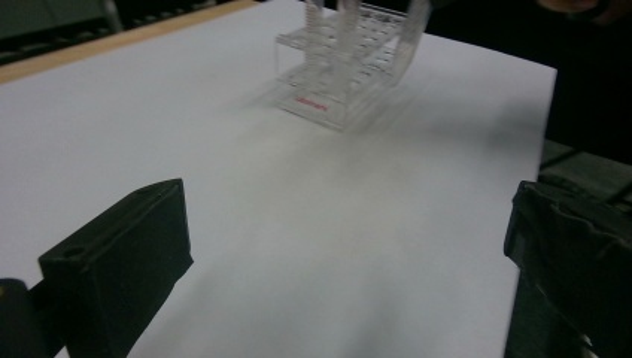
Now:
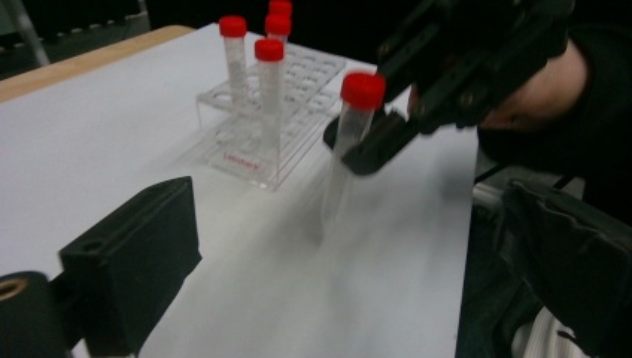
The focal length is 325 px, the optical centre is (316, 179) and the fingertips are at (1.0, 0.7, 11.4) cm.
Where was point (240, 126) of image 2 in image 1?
[314, 66]
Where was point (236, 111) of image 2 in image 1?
[310, 54]
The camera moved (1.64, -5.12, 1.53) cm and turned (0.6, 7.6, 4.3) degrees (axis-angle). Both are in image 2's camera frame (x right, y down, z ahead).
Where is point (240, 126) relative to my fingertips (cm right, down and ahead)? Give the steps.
In image 1: (314, 66)
Lens distortion: small
With the camera's turn undone = (314, 66) rotated by (-0.6, -7.6, -4.3) degrees = (262, 71)
Disparity in y = 71 − 126 = -55 px
Pixels from centre = 71 − 179 = -108 px
Depth = (focal length × move down − pixels from centre × move ahead) / disparity = (325 × (-5.12) − (-108) × 1.53) / (-55) = (-1664 − (-165.24)) / (-55) = -1498.76 / (-55) = 27.3 cm
Right of the camera = (x − centre x) × depth / focal length = (240 − 316) × 27.3 / 325 = -6.4 cm
Down from the camera = (y − centre y) × depth / focal length = (126 − 179) × 27.3 / 325 = -4.5 cm
From the fingertips = (right, down, depth) − fingertips = (-6.4, -4.5, 27.3) − (1.0, 0.7, 11.4) = (-7.4, -5.2, 15.9) cm
Between the fingers? no
